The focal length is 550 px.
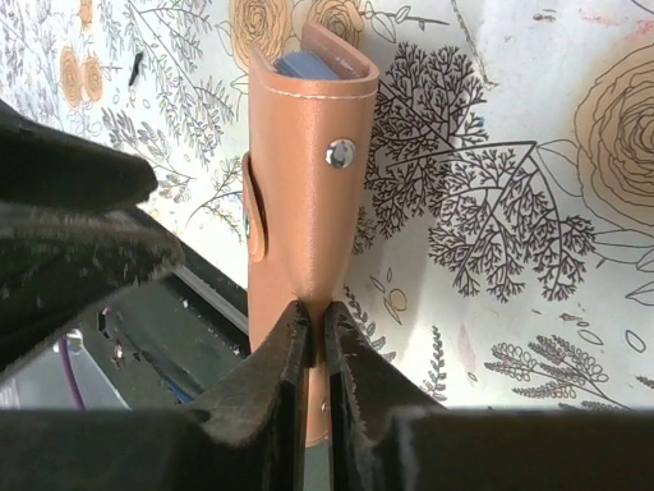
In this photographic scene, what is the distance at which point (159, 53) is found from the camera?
26.7cm

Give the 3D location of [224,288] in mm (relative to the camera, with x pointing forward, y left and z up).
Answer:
(266, 50, -21)

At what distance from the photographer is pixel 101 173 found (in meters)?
0.184

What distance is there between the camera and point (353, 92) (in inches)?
4.56

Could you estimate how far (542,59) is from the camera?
13.1cm

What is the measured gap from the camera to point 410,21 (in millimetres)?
156

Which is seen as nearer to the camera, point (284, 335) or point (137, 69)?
point (284, 335)

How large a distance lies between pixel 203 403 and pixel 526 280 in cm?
9.6

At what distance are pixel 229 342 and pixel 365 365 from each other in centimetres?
18.2

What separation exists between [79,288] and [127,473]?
138 mm

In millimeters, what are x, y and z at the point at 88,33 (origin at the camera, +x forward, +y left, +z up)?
(326, 142, 126)

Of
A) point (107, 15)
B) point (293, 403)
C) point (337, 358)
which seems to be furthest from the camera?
point (107, 15)

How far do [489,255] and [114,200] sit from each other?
0.127 m

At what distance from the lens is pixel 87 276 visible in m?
0.155

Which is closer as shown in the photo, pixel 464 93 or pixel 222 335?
pixel 464 93

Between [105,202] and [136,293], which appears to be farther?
[136,293]

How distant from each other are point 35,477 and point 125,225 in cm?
13.1

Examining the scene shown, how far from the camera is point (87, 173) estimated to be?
0.598 feet

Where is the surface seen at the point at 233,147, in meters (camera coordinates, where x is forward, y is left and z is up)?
(0.234, 0.040, 0.041)

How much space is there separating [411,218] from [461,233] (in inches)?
0.71

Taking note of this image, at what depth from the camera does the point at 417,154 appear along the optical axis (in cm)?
16.3

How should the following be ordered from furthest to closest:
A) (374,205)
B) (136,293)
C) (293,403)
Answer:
(136,293) > (374,205) > (293,403)

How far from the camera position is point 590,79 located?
124 mm
